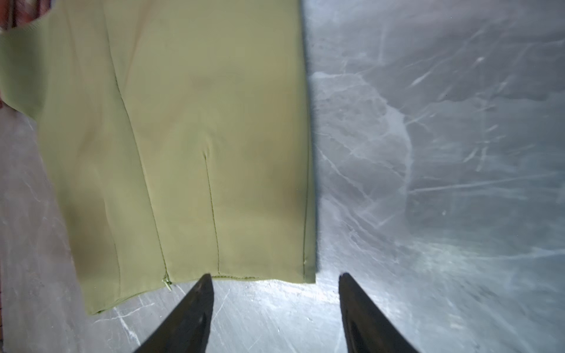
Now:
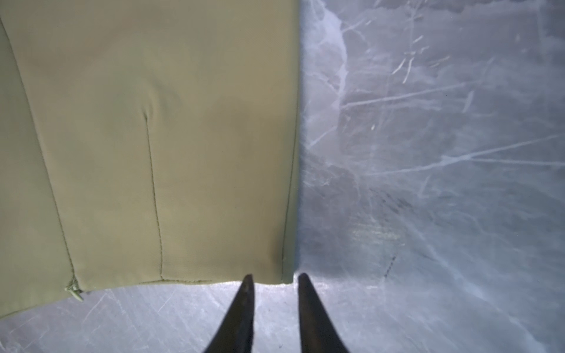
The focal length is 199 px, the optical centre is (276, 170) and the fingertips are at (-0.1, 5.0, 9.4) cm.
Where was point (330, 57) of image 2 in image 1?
[394, 147]
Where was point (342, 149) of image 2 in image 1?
[411, 231]
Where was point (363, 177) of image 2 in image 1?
[436, 260]
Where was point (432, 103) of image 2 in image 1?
[515, 192]
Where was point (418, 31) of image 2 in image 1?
[491, 120]
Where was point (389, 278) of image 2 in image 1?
out of view
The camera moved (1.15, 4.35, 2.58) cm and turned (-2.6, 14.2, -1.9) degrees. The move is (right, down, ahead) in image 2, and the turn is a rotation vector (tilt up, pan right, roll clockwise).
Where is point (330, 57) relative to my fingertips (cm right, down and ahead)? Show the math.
Same point in image 1: (394, 147)
Lens distortion: small
Without the rotation = (394, 147) rotated by (2.6, -14.2, 1.9) degrees = (336, 143)
Shift in y = 143 − 57 = 86 px
Pixels from centre = 143 − 170 = -27 px
Depth = (focal length × move down − pixels from centre × move ahead) / shift = (199 × 4.35 − (-27) × 2.58) / 86 = (865.65 − (-69.66)) / 86 = 935.31 / 86 = 10.9 cm
Right of the camera ≈ 3.0 cm
Down from the camera ≈ -5.9 cm
From the fingertips = (right, down, depth) − fingertips = (3.0, -5.9, 10.9) − (-0.1, 5.0, 9.4) = (3.1, -10.9, 1.5) cm
If I closed now, would that point be between the fingertips? no
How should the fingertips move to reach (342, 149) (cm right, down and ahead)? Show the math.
Same point in image 1: (411, 231)
Lens distortion: small
Without the rotation = (411, 231) rotated by (2.6, -14.2, 1.9) degrees = (346, 218)
Shift in y = 218 − 149 = 69 px
Pixels from centre = 218 − 170 = 48 px
Depth = (focal length × move down − pixels from centre × move ahead) / shift = (199 × 4.35 − 48 × 2.58) / 69 = (865.65 − 123.84) / 69 = 741.81 / 69 = 10.8 cm
Right of the camera = (x − centre x) × depth / focal length = (342 − 276) × 10.8 / 199 = 3.6 cm
Down from the camera = (y − centre y) × depth / focal length = (149 − 170) × 10.8 / 199 = -1.1 cm
From the fingertips = (right, down, depth) − fingertips = (3.6, -1.1, 10.8) − (-0.1, 5.0, 9.4) = (3.7, -6.1, 1.4) cm
If I closed now, would that point be between the fingertips? no
